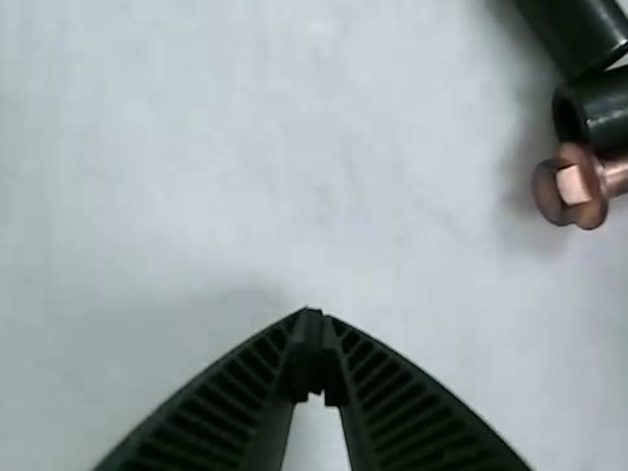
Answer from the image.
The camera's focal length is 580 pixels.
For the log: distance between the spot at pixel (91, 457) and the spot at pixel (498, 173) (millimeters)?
117
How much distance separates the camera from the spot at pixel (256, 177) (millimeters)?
144
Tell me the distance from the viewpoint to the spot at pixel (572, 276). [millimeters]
132
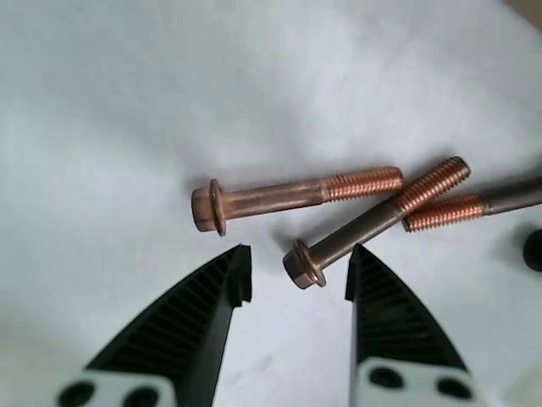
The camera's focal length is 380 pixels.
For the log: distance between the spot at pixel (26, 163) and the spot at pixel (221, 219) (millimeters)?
78
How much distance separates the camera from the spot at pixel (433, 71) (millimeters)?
128
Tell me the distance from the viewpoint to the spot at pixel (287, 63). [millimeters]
128
